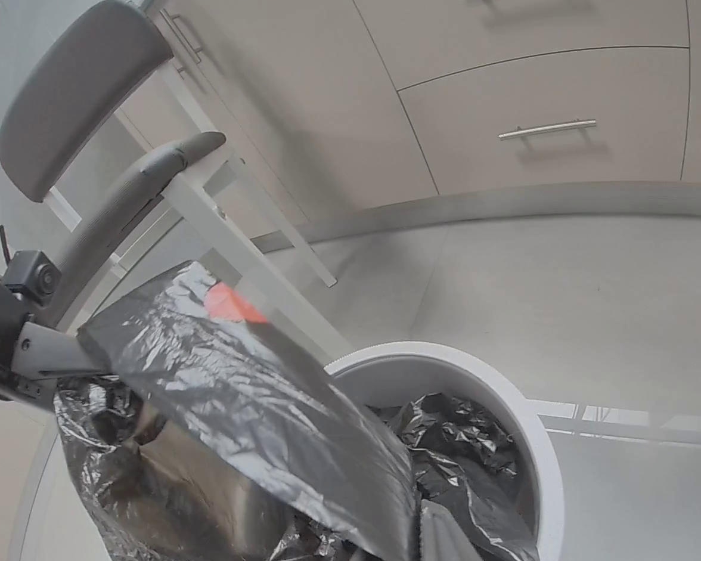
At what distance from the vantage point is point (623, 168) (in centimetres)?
38.7

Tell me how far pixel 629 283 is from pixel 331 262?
71.1 centimetres

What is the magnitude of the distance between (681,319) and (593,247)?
212 millimetres

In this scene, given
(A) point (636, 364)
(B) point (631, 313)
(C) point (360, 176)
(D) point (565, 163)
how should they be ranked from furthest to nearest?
1. (C) point (360, 176)
2. (D) point (565, 163)
3. (B) point (631, 313)
4. (A) point (636, 364)

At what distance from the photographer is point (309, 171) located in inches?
28.88

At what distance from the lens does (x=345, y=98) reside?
55.4 centimetres

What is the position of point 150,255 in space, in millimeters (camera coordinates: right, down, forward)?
(-191, -30, 279)

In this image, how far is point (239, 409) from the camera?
0.082 m

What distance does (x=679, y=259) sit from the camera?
0.355 meters

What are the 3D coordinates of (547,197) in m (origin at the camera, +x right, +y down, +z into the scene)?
(0.393, -0.187, 0.557)

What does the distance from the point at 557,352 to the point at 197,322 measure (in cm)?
45.7

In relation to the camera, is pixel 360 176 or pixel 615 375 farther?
pixel 360 176

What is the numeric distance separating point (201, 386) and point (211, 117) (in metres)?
0.811

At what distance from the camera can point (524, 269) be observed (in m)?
0.521

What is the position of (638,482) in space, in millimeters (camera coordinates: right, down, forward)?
(327, 220, 206)

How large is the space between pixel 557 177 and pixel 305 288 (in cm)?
66.1

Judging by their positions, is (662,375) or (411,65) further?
(411,65)

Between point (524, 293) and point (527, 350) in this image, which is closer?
point (527, 350)

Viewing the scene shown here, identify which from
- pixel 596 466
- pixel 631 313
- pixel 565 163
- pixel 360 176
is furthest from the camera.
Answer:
pixel 360 176

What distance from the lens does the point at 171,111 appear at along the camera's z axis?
0.735 meters

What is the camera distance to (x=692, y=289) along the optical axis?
310 mm

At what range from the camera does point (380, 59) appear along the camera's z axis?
47.1 cm

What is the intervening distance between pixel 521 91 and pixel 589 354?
0.412m
